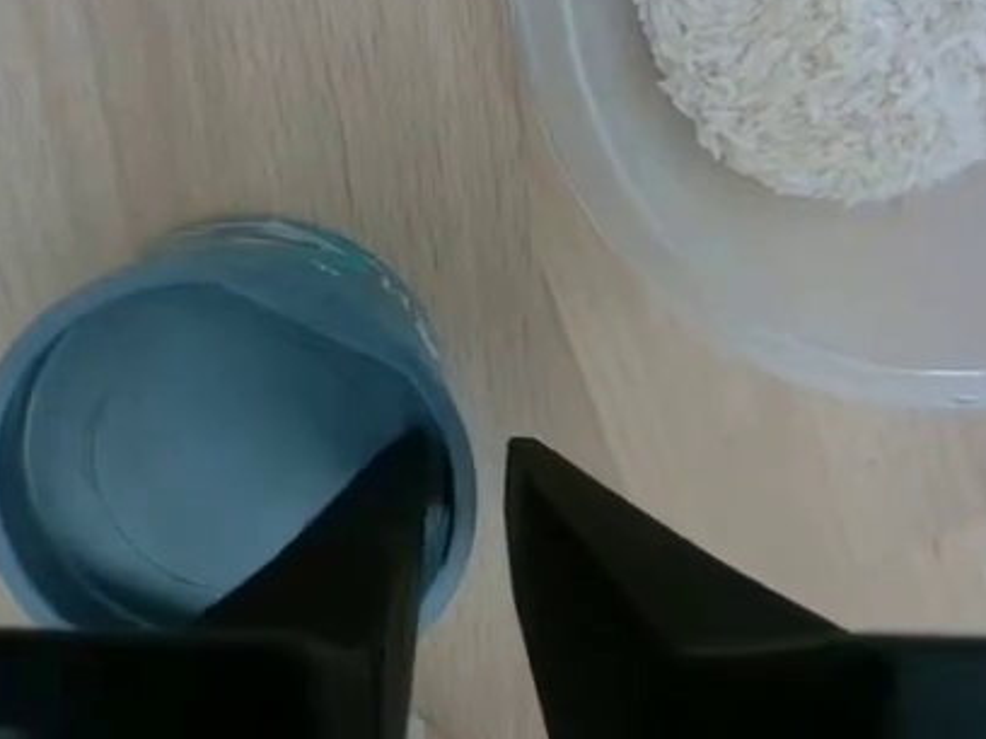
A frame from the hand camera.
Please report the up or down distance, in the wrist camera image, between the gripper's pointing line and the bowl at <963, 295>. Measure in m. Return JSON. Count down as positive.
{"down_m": -0.014}

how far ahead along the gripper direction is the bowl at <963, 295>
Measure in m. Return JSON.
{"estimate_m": 0.038}

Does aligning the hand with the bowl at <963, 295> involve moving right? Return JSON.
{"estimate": true}

